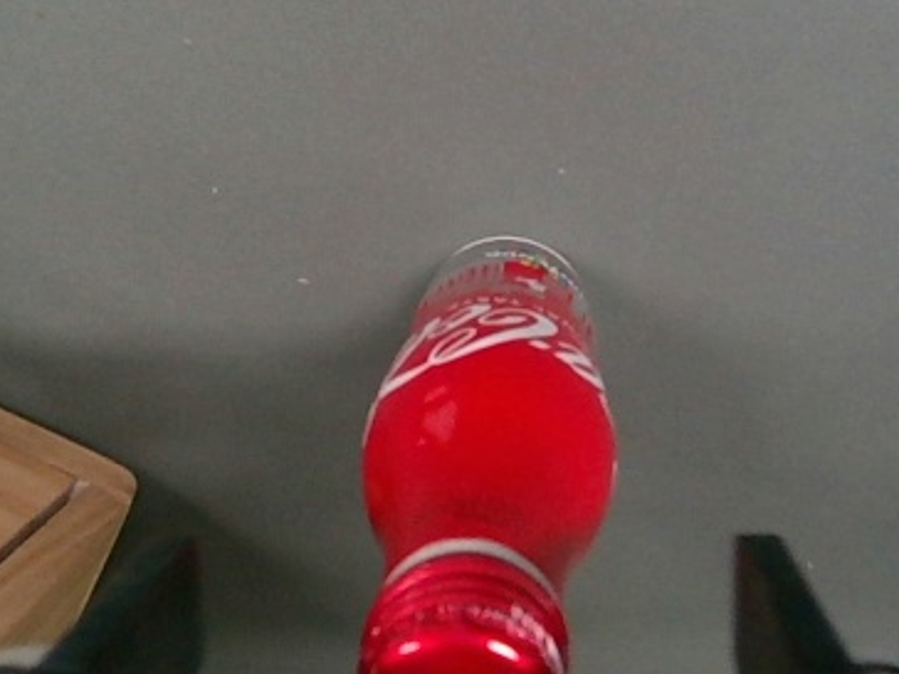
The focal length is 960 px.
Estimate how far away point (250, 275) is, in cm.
29.7
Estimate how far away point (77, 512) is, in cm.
27.6
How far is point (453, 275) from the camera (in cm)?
27.1
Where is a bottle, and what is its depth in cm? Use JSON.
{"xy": [490, 428], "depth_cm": 17.1}
